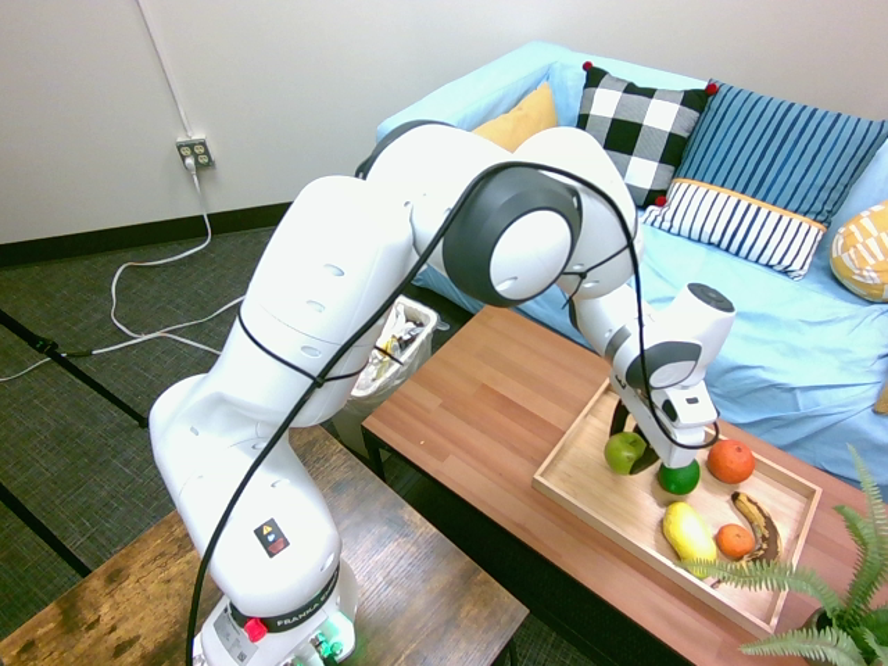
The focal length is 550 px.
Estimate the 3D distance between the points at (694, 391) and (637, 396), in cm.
10.3
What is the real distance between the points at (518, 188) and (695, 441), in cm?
56.2
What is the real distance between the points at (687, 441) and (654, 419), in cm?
6.8
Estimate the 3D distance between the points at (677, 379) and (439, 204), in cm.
46.7
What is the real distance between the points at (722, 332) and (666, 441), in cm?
18.7
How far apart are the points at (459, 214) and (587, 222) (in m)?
0.14
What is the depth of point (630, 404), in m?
0.89
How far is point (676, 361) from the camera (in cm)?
69.2
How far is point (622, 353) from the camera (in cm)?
71.0
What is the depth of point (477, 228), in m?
0.38
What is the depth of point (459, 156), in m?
0.42
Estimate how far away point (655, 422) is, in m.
0.83
